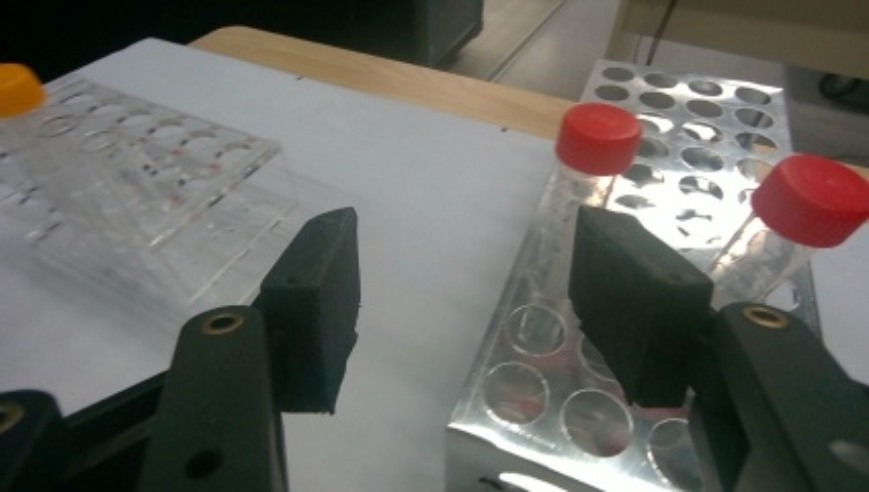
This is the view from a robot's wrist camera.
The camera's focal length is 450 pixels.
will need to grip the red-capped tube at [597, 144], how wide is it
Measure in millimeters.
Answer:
20 millimeters
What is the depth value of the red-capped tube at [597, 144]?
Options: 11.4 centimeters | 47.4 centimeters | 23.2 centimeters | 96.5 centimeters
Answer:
11.4 centimeters
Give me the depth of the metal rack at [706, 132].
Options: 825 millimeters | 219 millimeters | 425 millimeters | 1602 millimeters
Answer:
219 millimeters
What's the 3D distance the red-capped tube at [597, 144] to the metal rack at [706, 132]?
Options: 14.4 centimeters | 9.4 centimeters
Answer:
14.4 centimeters
